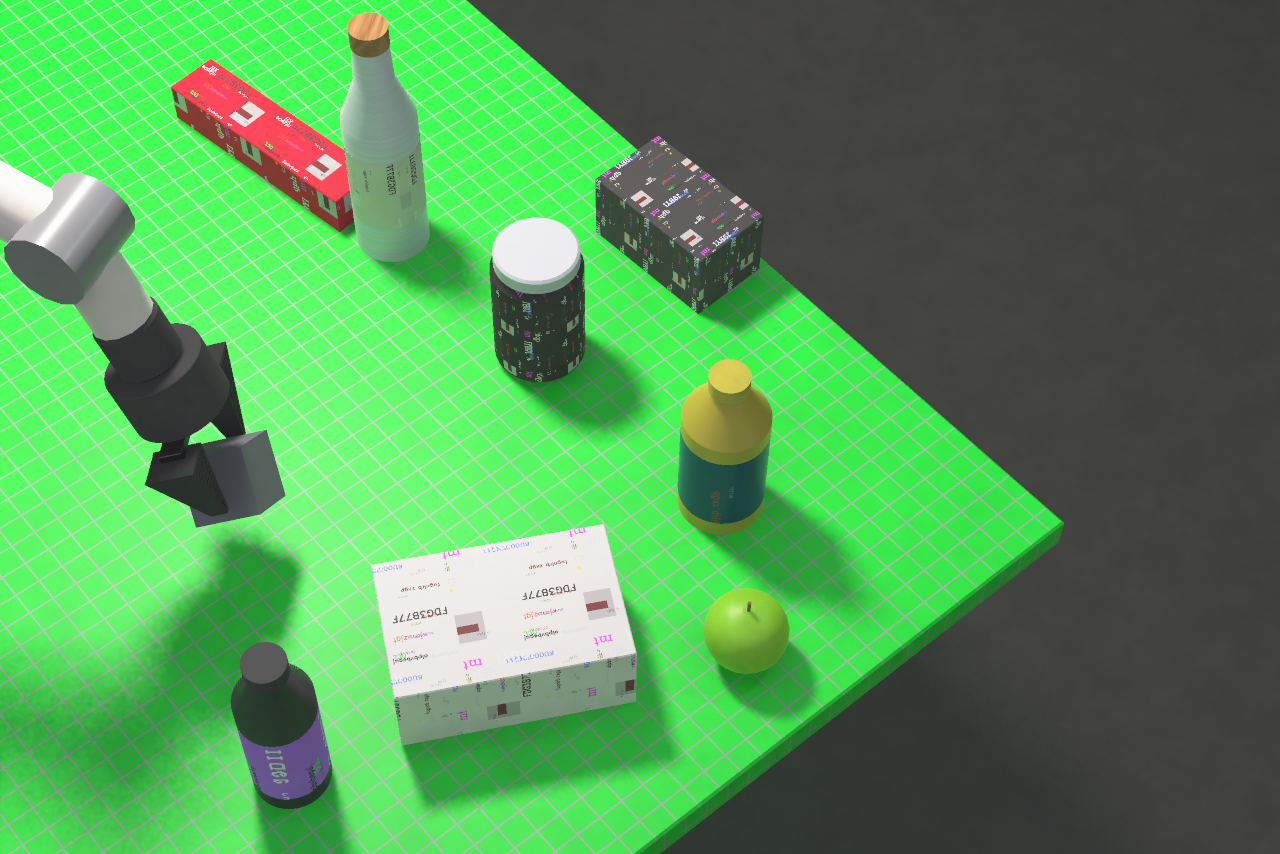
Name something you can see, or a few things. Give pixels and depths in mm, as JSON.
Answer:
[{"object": "bottle", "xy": [280, 728], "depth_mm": 1348}, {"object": "cube", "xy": [243, 476], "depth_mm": 1469}]

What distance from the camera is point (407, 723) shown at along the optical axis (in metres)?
1.441

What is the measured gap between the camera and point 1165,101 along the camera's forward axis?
269.9cm

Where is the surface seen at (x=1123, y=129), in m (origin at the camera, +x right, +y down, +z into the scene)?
(0.611, -0.376, 2.669)

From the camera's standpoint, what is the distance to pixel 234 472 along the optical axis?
4.823ft

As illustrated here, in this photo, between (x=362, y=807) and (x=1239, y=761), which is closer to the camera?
(x=362, y=807)

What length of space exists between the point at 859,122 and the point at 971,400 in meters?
0.449

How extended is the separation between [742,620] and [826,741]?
2.380 ft

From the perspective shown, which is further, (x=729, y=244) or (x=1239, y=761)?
(x=1239, y=761)

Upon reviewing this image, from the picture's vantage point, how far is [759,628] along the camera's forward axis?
4.798 feet

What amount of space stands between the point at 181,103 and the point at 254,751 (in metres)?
0.654

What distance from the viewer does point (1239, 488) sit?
7.698ft

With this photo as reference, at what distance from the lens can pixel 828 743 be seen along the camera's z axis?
2.153m

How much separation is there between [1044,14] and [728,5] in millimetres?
418

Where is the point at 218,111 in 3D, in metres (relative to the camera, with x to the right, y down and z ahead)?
(-0.353, -0.264, 1.768)

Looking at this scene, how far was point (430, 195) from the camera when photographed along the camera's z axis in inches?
69.55

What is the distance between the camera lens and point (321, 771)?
1421 mm

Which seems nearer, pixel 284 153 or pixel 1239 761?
pixel 284 153
